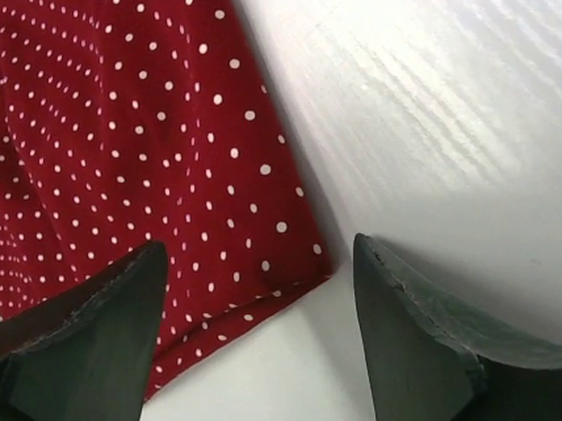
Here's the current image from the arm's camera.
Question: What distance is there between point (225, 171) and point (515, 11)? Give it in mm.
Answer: 108 mm

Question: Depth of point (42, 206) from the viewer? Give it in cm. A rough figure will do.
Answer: 32 cm

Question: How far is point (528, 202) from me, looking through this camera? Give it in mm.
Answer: 124 mm

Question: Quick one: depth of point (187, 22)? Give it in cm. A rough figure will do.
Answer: 19 cm

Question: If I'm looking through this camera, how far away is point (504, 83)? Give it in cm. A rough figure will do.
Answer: 12 cm

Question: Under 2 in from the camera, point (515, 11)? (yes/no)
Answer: No

